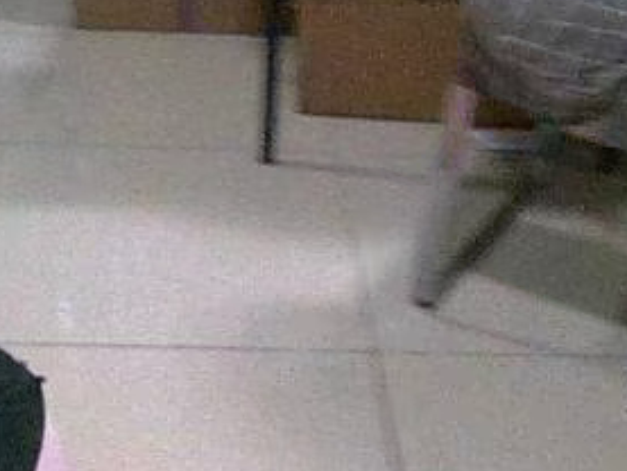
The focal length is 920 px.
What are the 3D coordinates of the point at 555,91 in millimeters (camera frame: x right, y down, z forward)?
(231, -136, 906)

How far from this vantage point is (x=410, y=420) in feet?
3.169

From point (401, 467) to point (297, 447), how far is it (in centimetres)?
10.6

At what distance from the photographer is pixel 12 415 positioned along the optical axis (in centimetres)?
9.0

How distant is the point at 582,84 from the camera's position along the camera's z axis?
0.893m

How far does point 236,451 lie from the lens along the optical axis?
908mm

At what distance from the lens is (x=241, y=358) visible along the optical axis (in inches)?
40.75

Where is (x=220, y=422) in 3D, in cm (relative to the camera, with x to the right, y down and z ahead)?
(-9.7, 19.5, 94.4)

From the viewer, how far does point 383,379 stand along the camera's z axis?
101.8 centimetres

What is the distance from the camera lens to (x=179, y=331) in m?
1.071

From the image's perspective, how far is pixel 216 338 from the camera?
1066 mm

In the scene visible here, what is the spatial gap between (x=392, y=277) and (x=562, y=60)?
396 mm

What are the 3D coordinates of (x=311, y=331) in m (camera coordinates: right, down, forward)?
(-0.004, 0.115, 1.085)

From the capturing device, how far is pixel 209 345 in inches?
41.43
